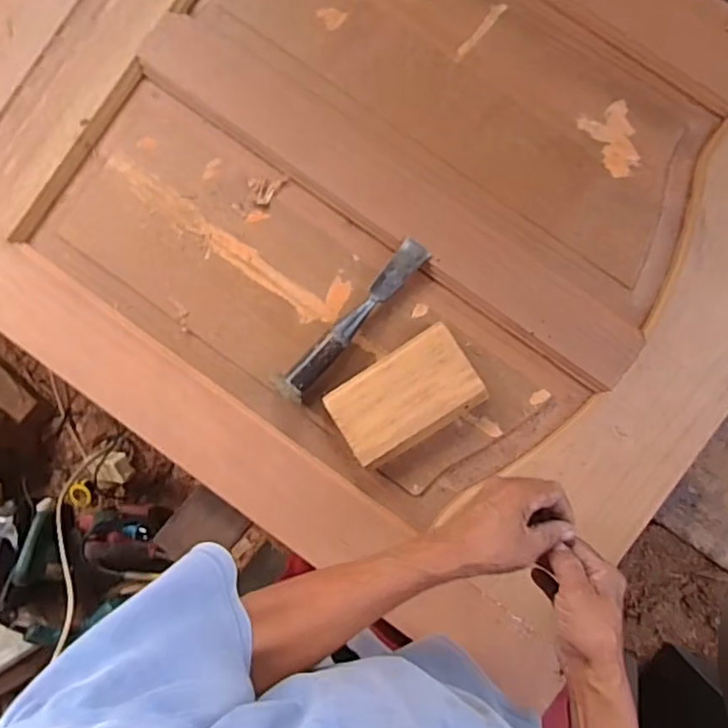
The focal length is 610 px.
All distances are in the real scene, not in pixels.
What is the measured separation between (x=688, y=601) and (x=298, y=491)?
999 mm

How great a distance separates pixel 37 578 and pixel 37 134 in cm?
97.6

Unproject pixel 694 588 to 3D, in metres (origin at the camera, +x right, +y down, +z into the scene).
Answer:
(0.711, 0.482, 1.248)

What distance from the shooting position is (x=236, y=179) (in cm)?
78.6

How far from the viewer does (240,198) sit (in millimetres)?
783

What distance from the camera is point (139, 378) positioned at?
76.4 cm

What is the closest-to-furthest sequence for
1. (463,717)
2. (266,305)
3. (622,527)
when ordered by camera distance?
(463,717)
(622,527)
(266,305)

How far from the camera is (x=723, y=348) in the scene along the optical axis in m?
0.682

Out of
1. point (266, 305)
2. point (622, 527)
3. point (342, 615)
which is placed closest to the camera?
point (342, 615)

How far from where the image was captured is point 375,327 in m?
0.750

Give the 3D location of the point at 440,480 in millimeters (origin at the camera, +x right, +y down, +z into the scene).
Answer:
(93, 141, 731)

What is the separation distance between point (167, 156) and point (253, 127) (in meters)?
0.112

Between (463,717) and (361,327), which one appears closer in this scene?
(463,717)

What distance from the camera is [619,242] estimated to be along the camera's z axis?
721 mm

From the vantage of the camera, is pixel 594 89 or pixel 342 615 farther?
pixel 594 89

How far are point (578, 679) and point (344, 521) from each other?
31.9 cm

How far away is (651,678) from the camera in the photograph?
3.972 ft

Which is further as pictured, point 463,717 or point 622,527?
point 622,527

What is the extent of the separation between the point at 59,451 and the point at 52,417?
0.083m

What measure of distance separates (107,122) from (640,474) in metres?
0.783

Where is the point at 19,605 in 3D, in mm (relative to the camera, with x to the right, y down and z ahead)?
(-738, 522, 1340)

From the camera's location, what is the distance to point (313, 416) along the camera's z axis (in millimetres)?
751

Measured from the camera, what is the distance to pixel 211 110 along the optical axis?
31.34 inches
